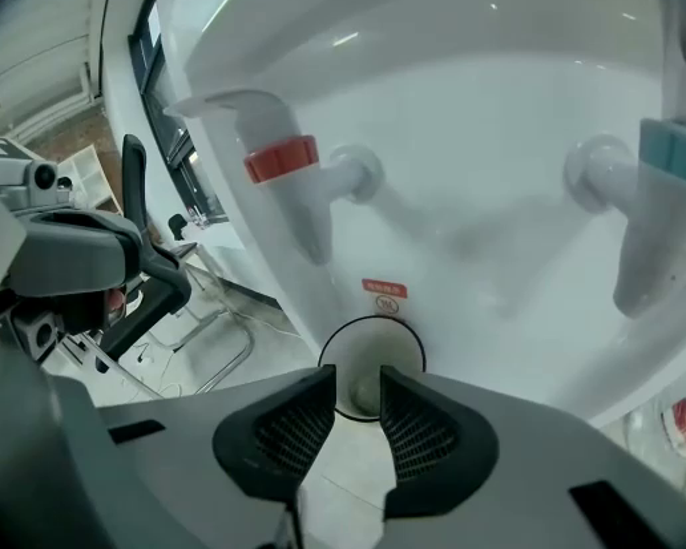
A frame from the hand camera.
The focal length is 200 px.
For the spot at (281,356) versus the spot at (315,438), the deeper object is the spot at (281,356).
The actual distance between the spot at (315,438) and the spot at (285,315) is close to 1.01 m.
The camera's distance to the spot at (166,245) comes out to 2.35 m.
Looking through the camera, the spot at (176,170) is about 1.55 m away.
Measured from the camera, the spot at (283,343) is 0.89 m away.
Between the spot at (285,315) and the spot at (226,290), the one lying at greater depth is the spot at (226,290).
